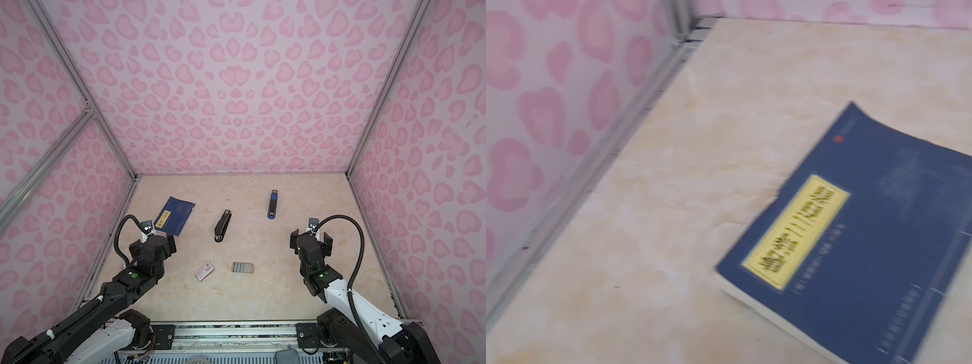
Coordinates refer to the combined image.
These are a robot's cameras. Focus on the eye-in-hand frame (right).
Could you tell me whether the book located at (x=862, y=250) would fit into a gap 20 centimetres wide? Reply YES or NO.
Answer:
YES
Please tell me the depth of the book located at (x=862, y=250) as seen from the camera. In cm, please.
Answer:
approx. 28.0 centimetres
